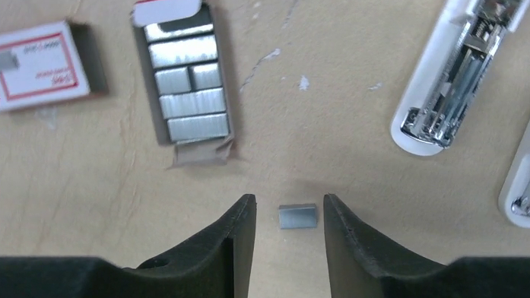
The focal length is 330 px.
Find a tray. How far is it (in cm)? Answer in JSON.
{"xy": [187, 86], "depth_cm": 17.1}
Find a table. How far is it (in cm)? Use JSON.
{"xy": [329, 131], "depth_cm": 17.8}
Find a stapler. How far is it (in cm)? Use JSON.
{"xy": [458, 63], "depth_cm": 14.0}
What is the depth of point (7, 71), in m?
0.171
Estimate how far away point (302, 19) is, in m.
0.165
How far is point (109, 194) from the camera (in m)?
0.202
